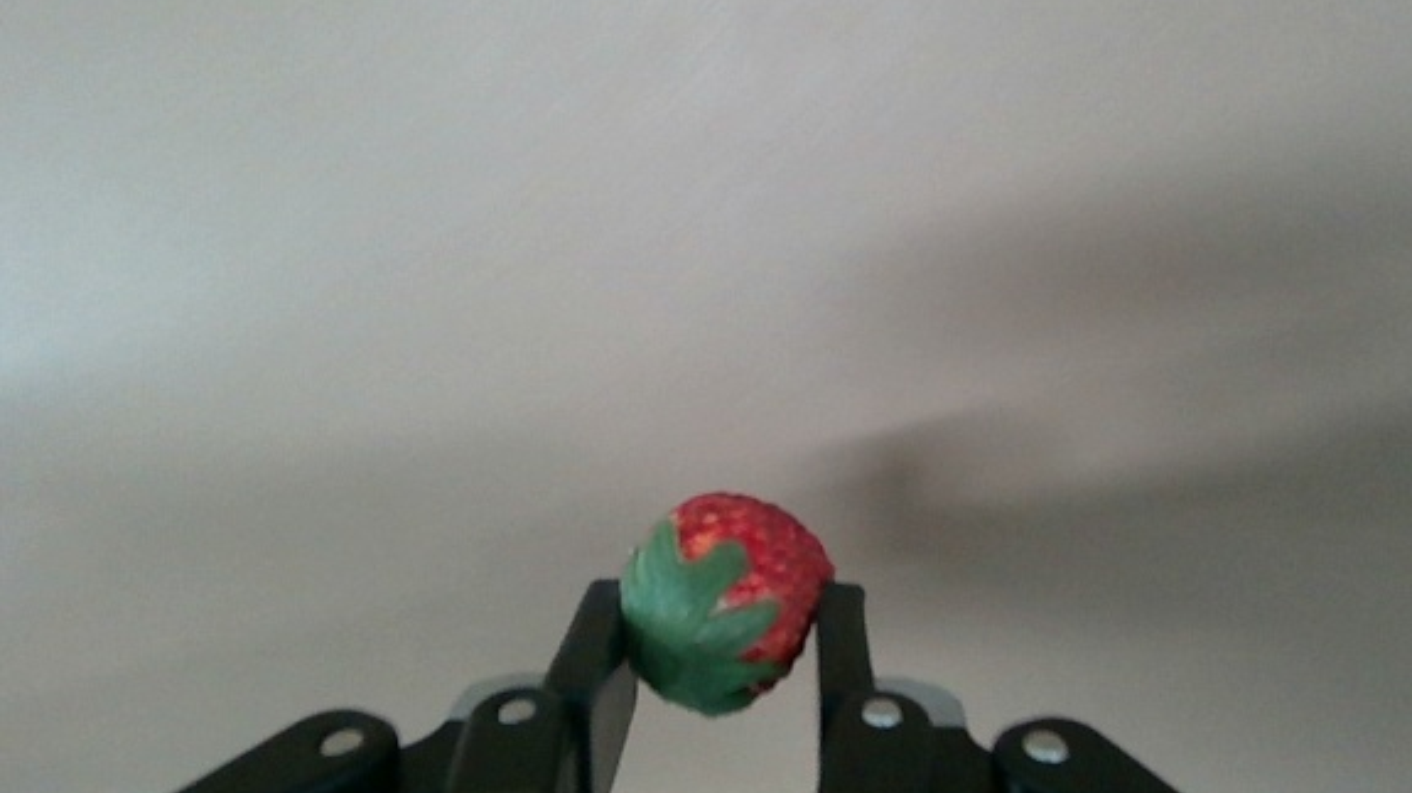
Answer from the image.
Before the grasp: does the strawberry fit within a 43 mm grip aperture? yes
